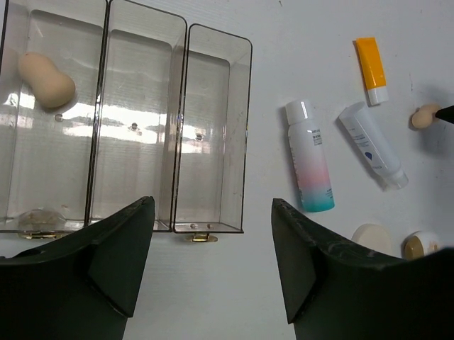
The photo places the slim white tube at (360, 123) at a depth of 17 inches.
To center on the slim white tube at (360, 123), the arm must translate right.
